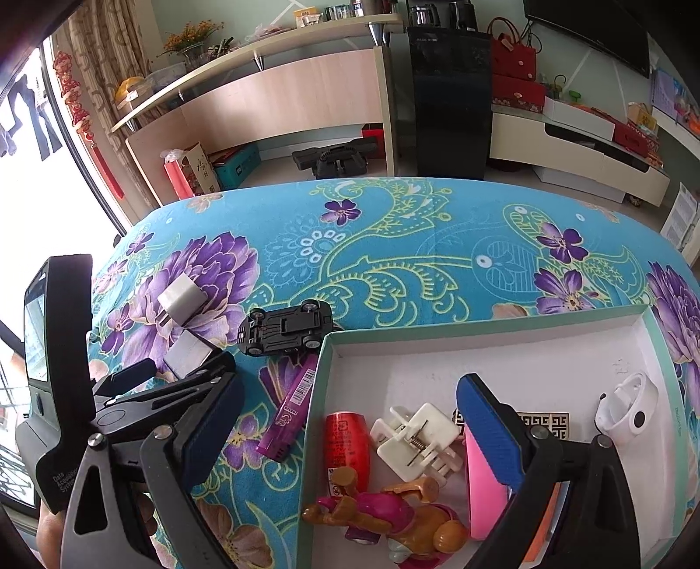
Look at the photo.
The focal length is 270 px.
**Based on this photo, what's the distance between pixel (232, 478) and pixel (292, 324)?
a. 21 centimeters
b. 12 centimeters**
b

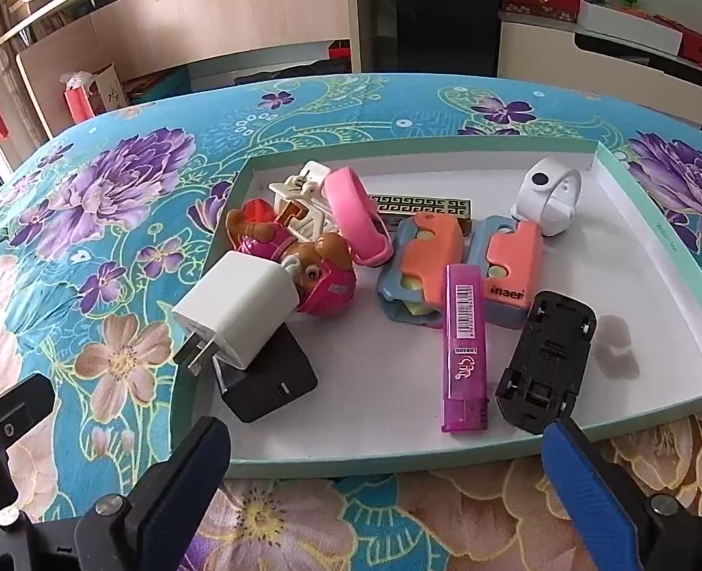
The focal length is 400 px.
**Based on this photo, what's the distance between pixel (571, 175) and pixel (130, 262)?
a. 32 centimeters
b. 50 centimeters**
a

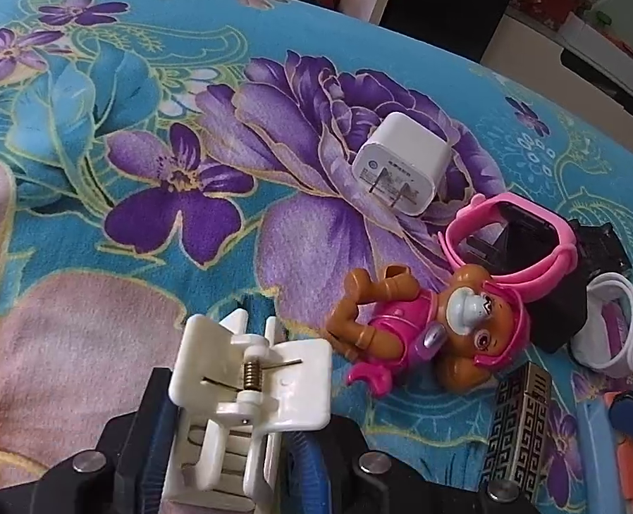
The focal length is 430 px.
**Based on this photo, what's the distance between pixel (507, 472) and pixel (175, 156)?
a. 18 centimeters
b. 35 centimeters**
a

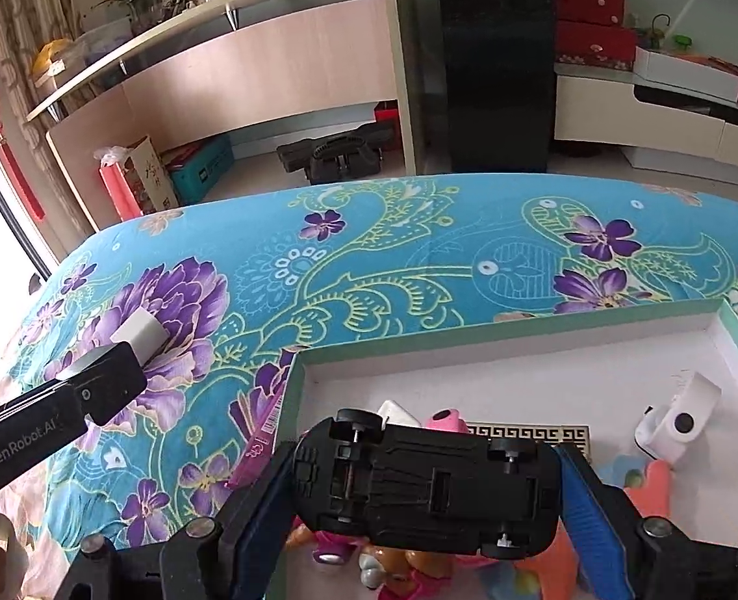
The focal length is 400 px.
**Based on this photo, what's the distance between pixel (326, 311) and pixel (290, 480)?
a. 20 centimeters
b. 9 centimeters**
a

